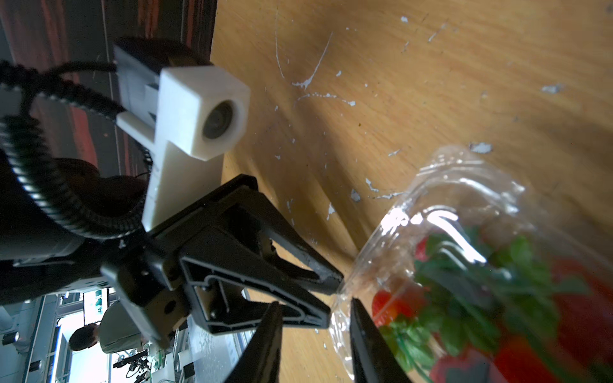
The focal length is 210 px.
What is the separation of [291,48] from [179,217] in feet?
0.523

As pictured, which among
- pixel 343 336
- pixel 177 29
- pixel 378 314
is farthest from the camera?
pixel 177 29

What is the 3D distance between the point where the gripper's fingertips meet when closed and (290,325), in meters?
0.030

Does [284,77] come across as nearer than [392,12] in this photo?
No

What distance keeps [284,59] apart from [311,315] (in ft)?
0.645

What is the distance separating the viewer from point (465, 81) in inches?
3.56

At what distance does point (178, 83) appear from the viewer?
0.078 metres

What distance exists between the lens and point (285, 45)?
0.199 m

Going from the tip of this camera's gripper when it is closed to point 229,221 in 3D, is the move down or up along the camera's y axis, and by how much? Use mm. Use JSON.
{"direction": "up", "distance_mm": 32}

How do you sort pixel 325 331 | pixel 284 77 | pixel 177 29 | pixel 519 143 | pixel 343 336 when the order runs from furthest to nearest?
pixel 177 29 > pixel 284 77 > pixel 325 331 > pixel 343 336 > pixel 519 143

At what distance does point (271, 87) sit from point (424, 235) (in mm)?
192

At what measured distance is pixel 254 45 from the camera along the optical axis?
0.251 metres

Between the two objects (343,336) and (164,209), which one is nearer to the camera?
(164,209)

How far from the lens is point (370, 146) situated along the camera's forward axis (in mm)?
129

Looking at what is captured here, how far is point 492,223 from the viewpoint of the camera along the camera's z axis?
0.083m

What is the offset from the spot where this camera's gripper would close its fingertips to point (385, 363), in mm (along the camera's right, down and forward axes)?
(22, -3, -32)

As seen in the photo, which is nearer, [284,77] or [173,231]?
[173,231]

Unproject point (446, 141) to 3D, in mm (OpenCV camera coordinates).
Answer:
(63, -21, 97)

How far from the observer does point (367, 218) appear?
0.132 m

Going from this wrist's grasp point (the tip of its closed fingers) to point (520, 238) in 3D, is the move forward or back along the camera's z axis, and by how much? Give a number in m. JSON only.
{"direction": "back", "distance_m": 0.019}

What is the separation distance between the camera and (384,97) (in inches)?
4.74

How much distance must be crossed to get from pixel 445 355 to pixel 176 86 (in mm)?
136

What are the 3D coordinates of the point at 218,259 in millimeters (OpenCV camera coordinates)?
(-45, 33, 109)

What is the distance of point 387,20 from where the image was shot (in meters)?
0.117

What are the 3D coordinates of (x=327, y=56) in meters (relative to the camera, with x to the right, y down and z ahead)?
(0.015, -0.090, 0.155)

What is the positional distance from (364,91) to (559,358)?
12.9 cm

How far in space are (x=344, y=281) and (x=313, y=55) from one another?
0.159 metres
